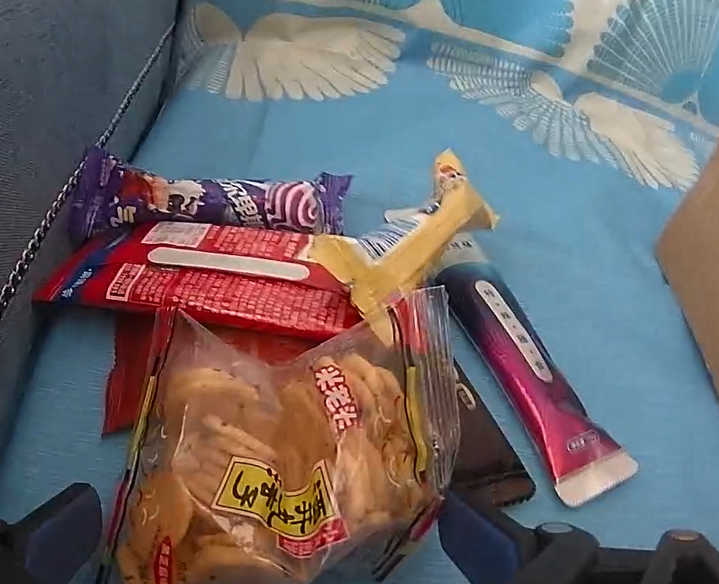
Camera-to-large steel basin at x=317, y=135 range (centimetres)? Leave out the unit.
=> no large steel basin visible
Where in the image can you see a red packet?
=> x=204, y=283
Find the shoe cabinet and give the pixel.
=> can't see any shoe cabinet
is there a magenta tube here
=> yes
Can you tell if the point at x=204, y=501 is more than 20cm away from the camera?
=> no
